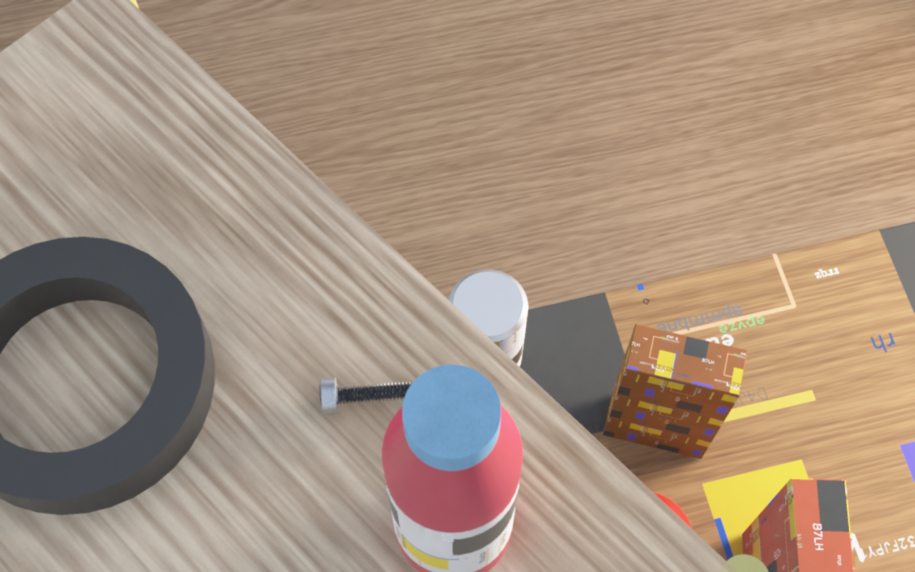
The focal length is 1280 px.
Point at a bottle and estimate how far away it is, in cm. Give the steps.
Pixel: (452, 472)
Opposite edges: (383, 468), (520, 468)
Apparent size = 520 − 383 = 137 px
Physical size ≈ 4.5 cm
Distance = focal length × physical size ÷ apparent size = 1280 × 4.5 ÷ 137 = 42.0 cm
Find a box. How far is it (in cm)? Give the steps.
Pixel: (674, 391)
Opposite edges: (617, 378), (733, 406)
Apparent size = √((733 − 617)² + (406 − 378)²) = 119 px
Physical size ≈ 9.2 cm
Distance = focal length × physical size ÷ apparent size = 1280 × 9.2 ÷ 119 = 99.0 cm
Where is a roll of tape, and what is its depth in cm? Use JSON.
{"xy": [167, 399], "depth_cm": 51.6}
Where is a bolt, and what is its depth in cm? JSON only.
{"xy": [354, 394], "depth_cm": 53.2}
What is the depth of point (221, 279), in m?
0.564
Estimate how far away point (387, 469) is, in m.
0.423
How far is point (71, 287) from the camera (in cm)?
54.7
